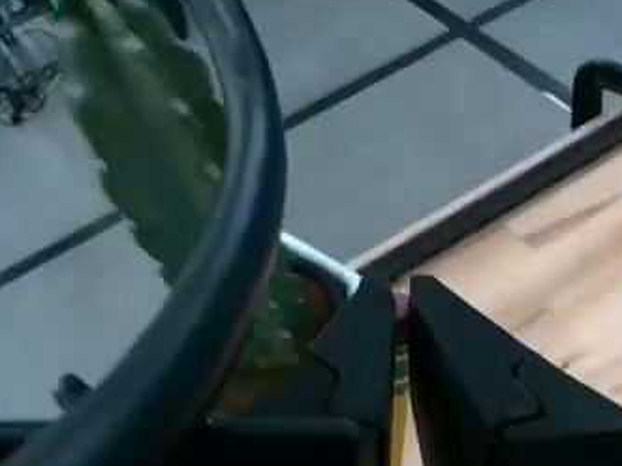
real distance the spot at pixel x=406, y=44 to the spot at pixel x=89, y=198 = 128.7 cm.
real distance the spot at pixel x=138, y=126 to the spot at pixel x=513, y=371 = 21.7 cm.
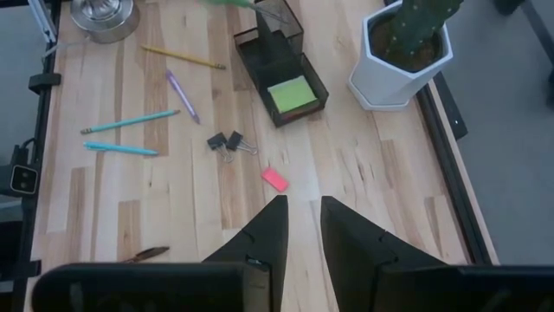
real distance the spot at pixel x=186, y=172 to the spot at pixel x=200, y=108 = 12.9 cm.
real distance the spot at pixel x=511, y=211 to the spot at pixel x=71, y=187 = 171.9 cm.
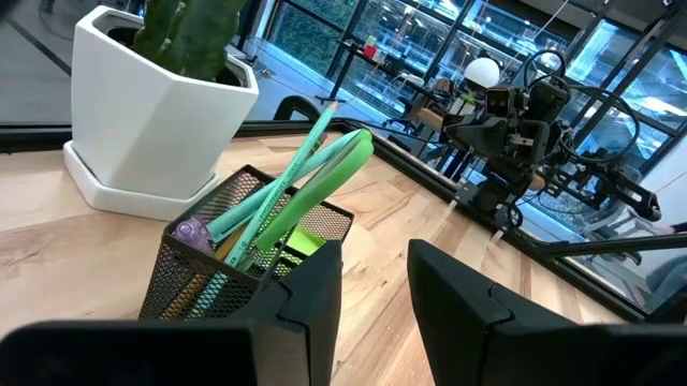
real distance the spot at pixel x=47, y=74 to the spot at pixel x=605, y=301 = 285.3 cm.
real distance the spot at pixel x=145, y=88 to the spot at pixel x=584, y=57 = 401.6 cm.
